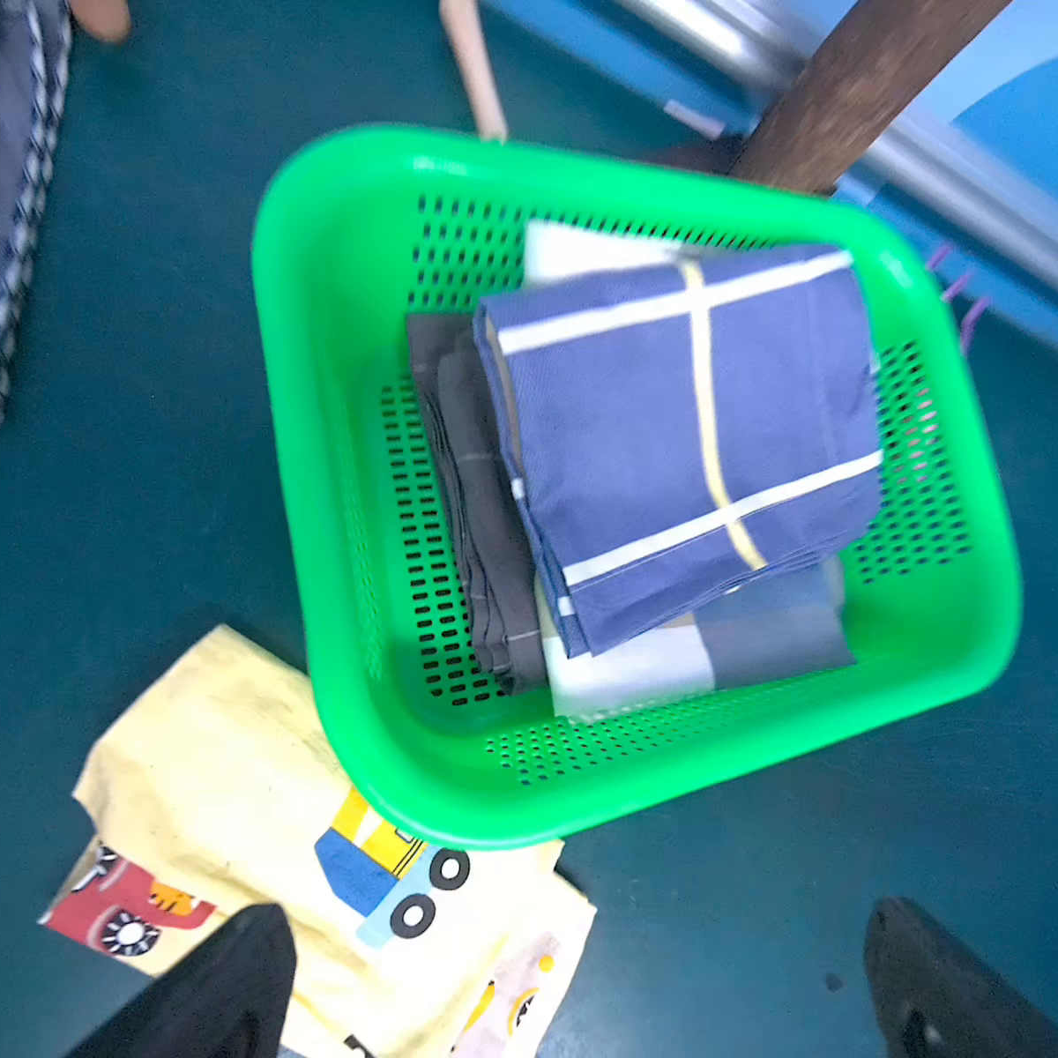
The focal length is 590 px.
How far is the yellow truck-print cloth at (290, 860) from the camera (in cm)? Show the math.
Physical span ≈ 22.6 cm
Edges: (90, 751), (559, 1007)
Span in the image = sqrt((559 - 90)^2 + (1007 - 751)^2) = 534 px
Distance from the camera = focal length * physical span / span in the image = 590 * 22.6 / 534 = 25.0 cm
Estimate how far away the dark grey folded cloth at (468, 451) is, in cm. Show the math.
Physical span ≈ 17.3 cm
Edges: (438, 314), (522, 691)
Span in the image = sqrt((522 - 438)^2 + (691 - 314)^2) = 386 px
Distance from the camera = focal length * physical span / span in the image = 590 * 17.3 / 386 = 26.4 cm
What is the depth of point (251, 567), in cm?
26.6
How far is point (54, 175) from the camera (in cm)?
26.1
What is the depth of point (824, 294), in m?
0.290
